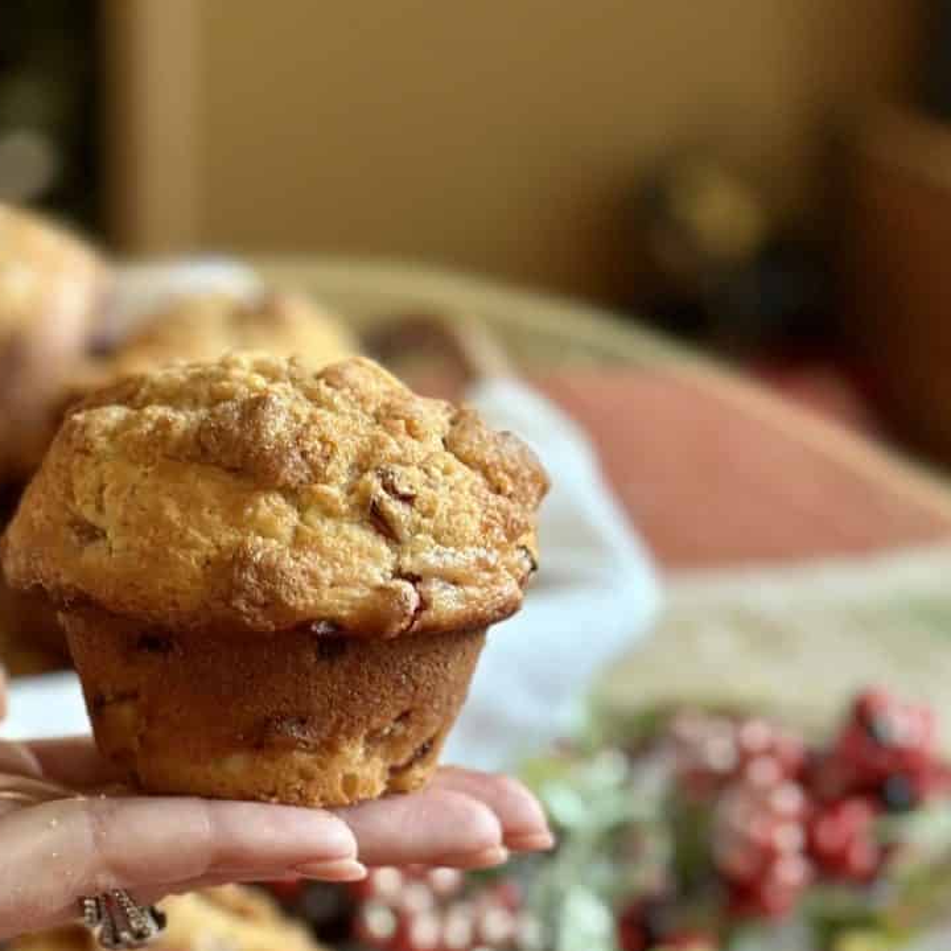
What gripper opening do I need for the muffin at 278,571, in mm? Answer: 87mm
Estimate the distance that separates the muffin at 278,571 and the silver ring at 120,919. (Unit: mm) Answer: 65mm
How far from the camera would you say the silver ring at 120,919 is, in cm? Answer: 44.5cm
